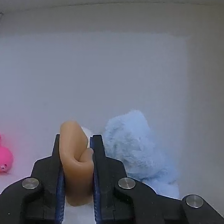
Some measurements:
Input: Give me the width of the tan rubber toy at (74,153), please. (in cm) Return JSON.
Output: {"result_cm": 1.4}
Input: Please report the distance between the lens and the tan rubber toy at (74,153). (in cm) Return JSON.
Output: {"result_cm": 9.3}
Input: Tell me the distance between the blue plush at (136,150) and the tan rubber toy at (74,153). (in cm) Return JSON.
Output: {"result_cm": 6.3}
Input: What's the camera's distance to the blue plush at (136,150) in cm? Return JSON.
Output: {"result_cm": 14.0}
